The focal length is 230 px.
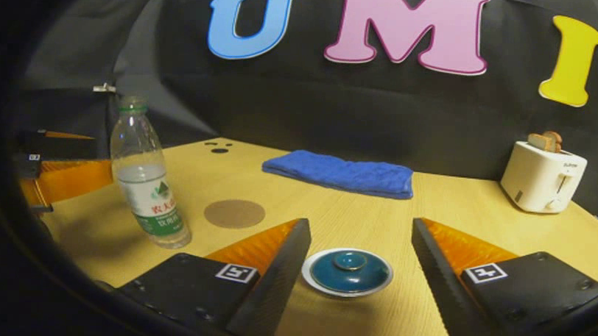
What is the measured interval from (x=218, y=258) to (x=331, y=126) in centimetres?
48.7

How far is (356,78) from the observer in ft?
1.483

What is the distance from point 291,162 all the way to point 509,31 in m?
0.650

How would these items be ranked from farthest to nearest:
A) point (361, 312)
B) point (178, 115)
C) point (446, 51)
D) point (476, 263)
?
point (178, 115) > point (446, 51) > point (361, 312) > point (476, 263)

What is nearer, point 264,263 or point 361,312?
point 264,263

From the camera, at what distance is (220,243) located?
263mm

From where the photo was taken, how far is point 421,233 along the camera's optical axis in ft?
0.378

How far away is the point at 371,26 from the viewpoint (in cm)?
37.5

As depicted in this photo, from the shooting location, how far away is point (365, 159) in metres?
0.544

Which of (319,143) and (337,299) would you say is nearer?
(337,299)

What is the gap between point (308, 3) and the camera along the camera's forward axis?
398 millimetres

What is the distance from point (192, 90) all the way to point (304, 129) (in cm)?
46.4

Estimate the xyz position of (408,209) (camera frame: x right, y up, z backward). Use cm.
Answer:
(18.9, -8.8, -35.7)

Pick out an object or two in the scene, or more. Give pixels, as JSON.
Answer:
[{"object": "teacup", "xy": [347, 272]}]

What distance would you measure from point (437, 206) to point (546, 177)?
24.1cm

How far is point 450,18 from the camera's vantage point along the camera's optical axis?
0.921ft

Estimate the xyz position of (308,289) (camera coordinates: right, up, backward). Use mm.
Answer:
(-2, -144, -198)

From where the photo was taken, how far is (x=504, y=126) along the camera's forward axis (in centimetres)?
33.9
